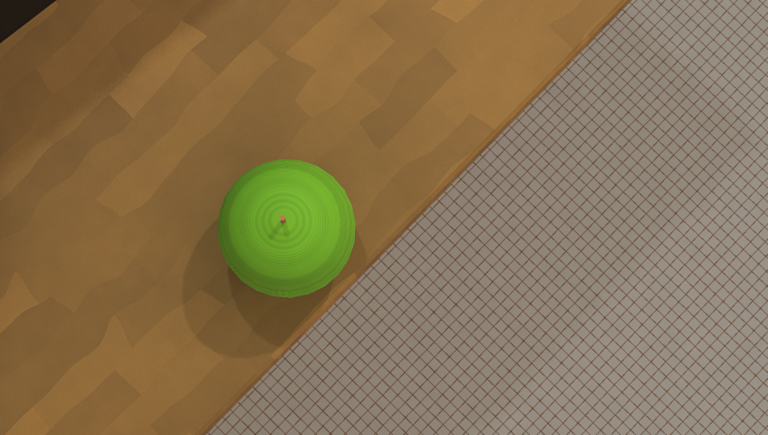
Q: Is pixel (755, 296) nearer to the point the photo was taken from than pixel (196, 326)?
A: No.
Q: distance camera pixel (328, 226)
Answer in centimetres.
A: 75.0 cm.
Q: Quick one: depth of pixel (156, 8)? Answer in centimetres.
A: 81.8 cm.
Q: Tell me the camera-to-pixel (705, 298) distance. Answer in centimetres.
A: 171.5 cm.
